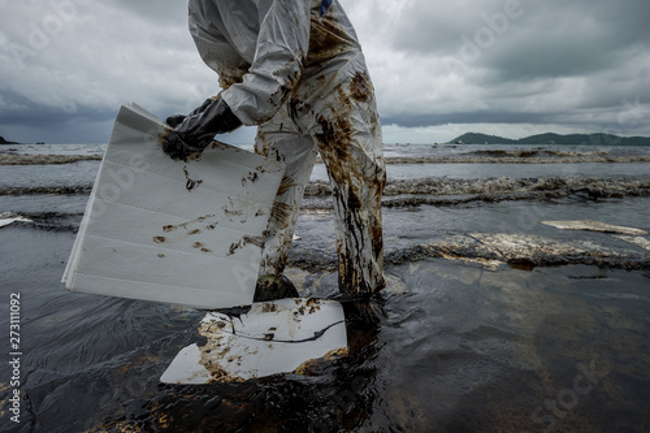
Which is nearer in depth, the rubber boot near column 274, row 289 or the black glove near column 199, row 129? black glove
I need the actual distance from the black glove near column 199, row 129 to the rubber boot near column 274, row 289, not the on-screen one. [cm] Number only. 64.3
